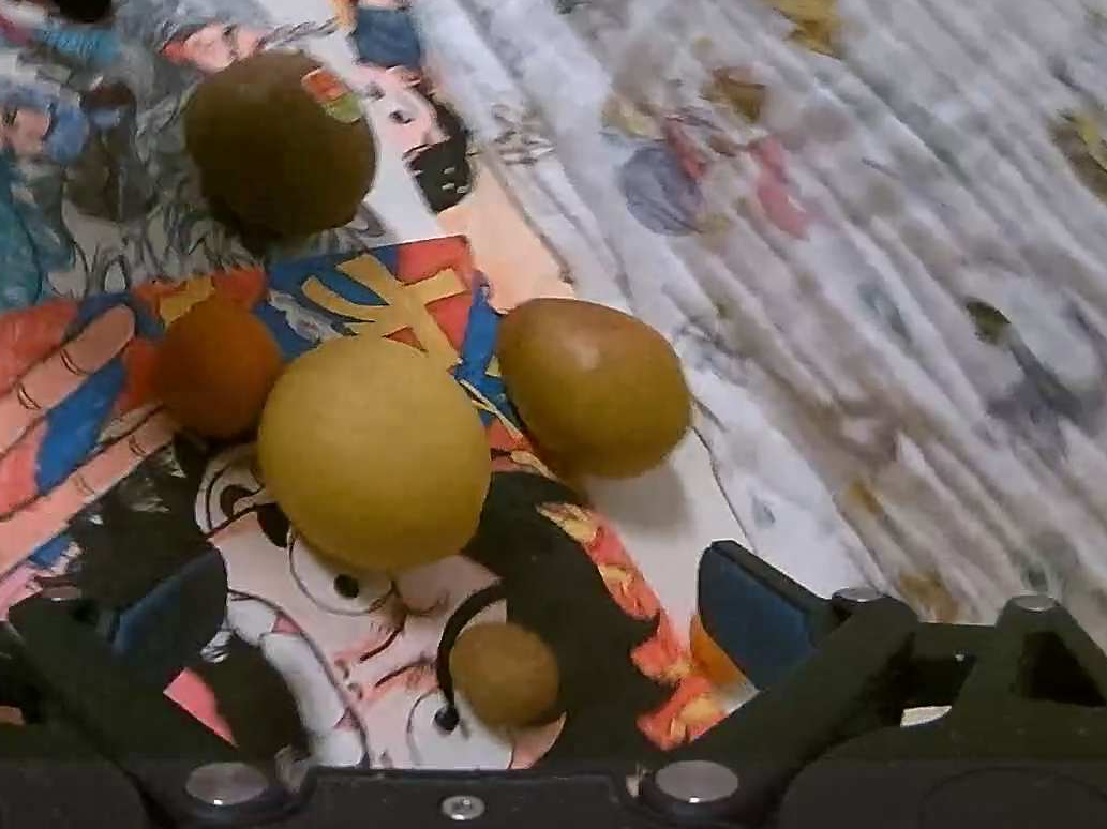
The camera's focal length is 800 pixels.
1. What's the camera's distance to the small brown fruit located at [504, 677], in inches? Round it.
8 inches
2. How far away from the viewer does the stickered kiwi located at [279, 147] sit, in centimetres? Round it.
23 centimetres
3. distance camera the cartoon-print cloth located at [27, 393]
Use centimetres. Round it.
18 centimetres
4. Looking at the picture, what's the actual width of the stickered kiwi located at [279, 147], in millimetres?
57 millimetres
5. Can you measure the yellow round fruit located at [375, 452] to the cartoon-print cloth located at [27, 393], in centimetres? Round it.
9 centimetres
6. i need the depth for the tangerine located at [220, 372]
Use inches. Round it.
8 inches
